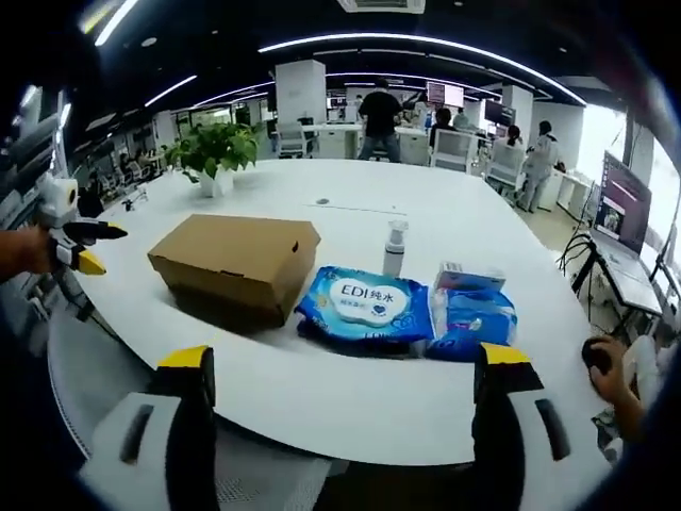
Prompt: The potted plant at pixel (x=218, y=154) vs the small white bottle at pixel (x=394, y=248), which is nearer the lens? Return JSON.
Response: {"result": "small white bottle"}

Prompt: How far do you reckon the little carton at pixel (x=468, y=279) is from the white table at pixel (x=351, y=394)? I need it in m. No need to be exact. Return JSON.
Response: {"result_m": 0.24}

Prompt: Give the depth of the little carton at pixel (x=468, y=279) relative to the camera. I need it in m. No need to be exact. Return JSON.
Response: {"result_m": 0.30}

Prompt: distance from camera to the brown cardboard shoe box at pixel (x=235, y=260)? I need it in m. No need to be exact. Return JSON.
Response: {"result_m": 0.29}

